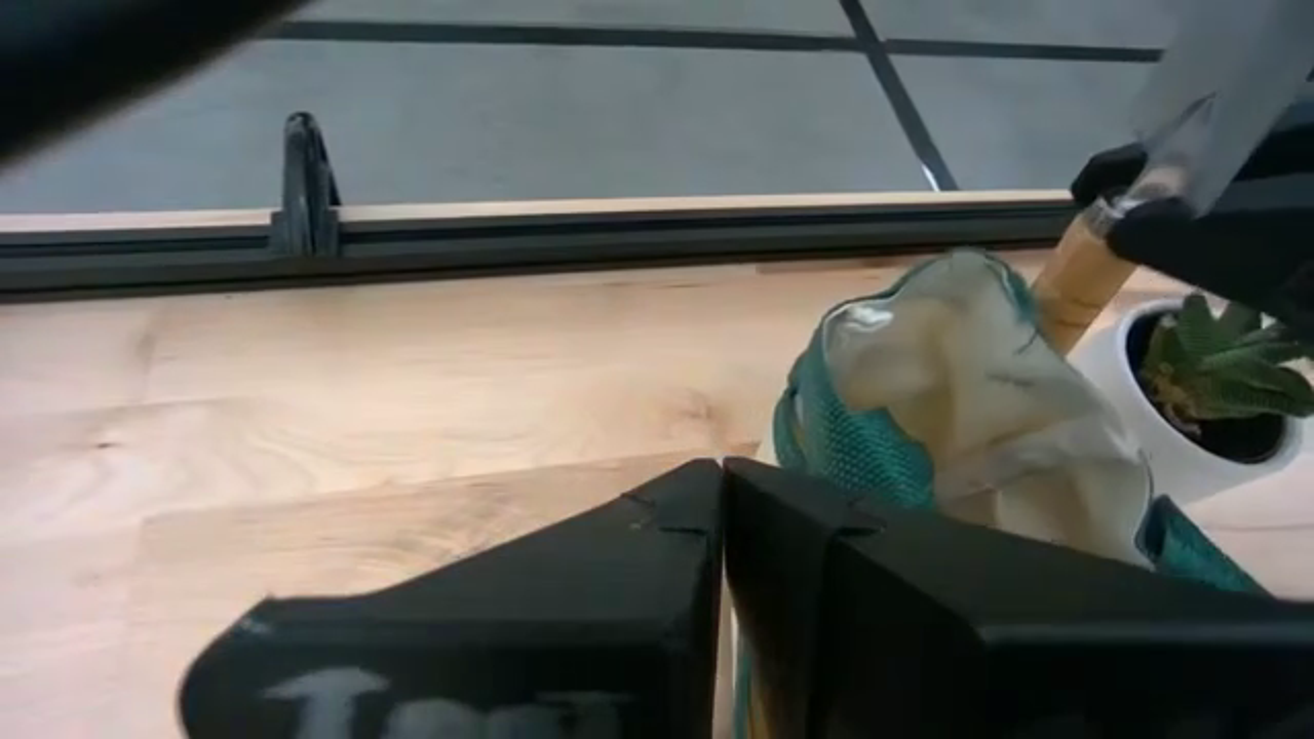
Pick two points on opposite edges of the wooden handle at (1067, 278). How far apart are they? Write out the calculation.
Physical size ≈ 1.7 cm
Edge pixels: (1048, 263), (1103, 307)
Size in the image = √((1103 − 1048)² + (307 − 263)²) = 70 px
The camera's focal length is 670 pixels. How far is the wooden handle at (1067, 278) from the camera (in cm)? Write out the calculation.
Depth = focal length × physical size / size in the image = 670 × 1.7 / 70 = 16.3 cm
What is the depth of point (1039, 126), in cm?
198.2
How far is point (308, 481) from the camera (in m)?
0.247
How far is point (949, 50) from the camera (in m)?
2.095
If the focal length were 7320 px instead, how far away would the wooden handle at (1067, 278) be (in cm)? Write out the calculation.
Depth = focal length × physical size / size in the image = 7320 × 1.7 / 70 = 177.8 cm
